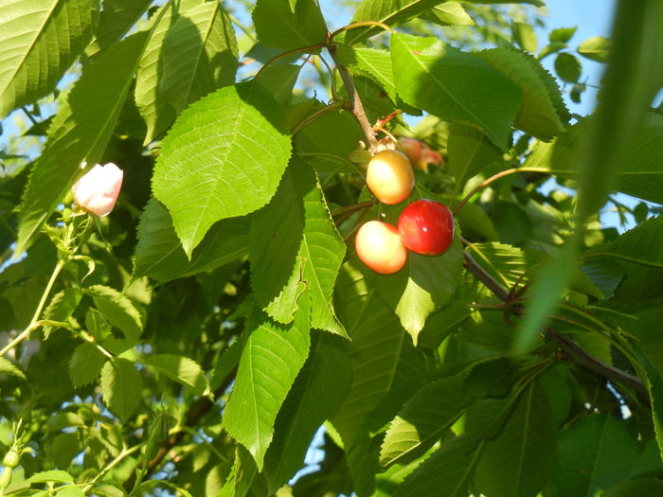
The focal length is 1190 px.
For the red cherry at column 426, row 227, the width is 2.0 centimetres.
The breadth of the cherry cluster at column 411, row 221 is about 3.2 centimetres.
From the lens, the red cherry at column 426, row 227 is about 41.3 centimetres away.
